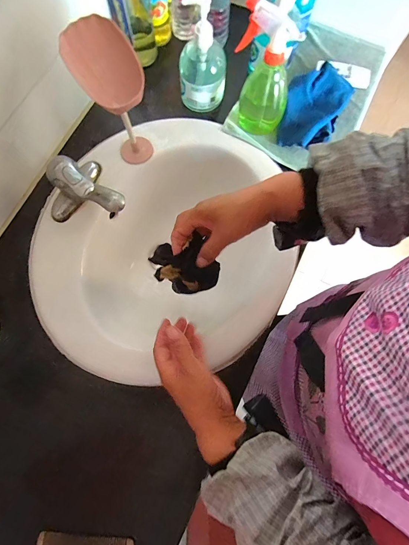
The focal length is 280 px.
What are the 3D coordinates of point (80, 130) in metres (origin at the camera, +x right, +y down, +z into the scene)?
(-0.232, -0.263, 0.527)

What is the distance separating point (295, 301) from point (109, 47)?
120.2cm

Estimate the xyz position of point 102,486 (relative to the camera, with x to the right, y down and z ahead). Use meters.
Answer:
(-0.169, 0.353, 0.445)

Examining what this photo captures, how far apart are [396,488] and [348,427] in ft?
0.168

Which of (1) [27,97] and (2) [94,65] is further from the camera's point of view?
(1) [27,97]

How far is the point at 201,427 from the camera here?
0.309 meters

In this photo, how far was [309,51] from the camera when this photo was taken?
24.56 inches

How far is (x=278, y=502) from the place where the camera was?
0.834 feet

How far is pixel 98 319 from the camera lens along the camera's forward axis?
0.455m

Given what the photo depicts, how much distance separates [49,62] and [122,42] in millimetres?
162

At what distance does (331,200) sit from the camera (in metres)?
0.294

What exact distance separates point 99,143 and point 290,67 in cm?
41.4

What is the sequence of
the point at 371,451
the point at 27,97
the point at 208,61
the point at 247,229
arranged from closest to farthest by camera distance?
the point at 371,451
the point at 247,229
the point at 27,97
the point at 208,61

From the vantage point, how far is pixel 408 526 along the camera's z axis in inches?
6.60

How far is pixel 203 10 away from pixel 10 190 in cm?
41.7

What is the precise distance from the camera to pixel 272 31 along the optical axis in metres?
0.420

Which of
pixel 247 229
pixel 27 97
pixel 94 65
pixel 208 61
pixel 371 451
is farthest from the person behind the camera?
pixel 208 61

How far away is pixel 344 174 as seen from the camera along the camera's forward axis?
28.7 centimetres

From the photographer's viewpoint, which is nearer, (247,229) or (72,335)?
(247,229)

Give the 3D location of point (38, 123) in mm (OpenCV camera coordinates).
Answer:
(-289, -257, 487)

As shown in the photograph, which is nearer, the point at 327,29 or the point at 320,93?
the point at 320,93

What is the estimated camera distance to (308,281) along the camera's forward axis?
1337mm

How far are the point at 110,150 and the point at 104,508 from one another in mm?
599
